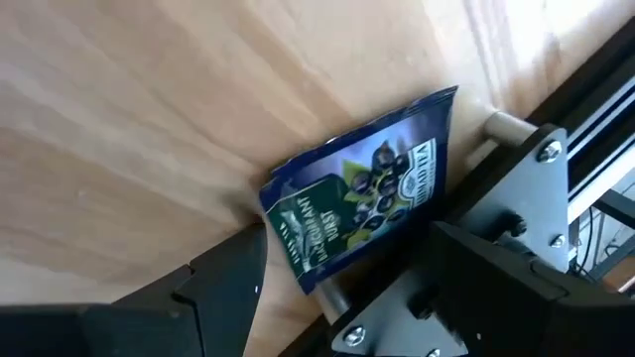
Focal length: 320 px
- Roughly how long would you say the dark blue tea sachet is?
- 6.5 centimeters
